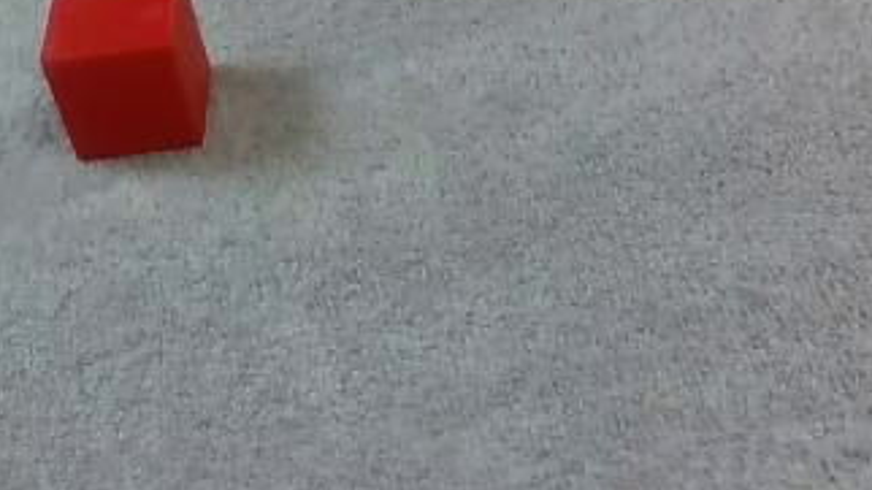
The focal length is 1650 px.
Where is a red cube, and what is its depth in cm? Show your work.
Position in the image: (125, 58)
Endpoints: (43, 77), (207, 53)
Apparent size = sqrt((207 - 43)^2 + (77 - 53)^2) = 166 px
Real size: about 5.0 cm
Distance from the camera = focal length * real size / apparent size = 1650 * 5.0 / 166 = 49.7 cm
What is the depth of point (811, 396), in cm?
38.0
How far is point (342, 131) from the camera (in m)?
0.472
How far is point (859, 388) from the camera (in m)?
0.379
